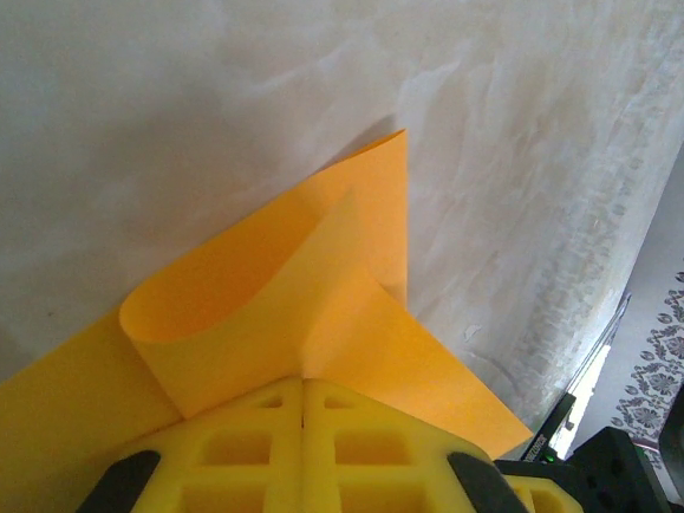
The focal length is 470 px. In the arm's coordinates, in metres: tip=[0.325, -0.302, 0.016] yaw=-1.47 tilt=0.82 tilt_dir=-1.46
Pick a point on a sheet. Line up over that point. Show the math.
Sheet: at (282, 289)
Spot straight below the gripper: (295, 397)
Gap right in the picture ≈ -0.006 m
Gap up in the picture ≈ 0.030 m
Picture right, in the arm's axes = (cos(yaw), sin(yaw)) = (cos(-1.47), sin(-1.47)) = (0.101, -0.995)
Picture up, in the arm's axes = (-sin(yaw), cos(yaw)) = (0.995, 0.101)
Move = gap right × picture right + gap up × picture up = -0.006 × (0.101, -0.995) + 0.030 × (0.995, 0.101) = (0.029, 0.009) m
New position = tip + move = (0.325, -0.302) + (0.029, 0.009) = (0.354, -0.293) m
Length of the move = √(0.029² + 0.009²) = 0.030 m
Lined up before the move (within 0.02 m)? 0.030 ≥ 0.02, so no
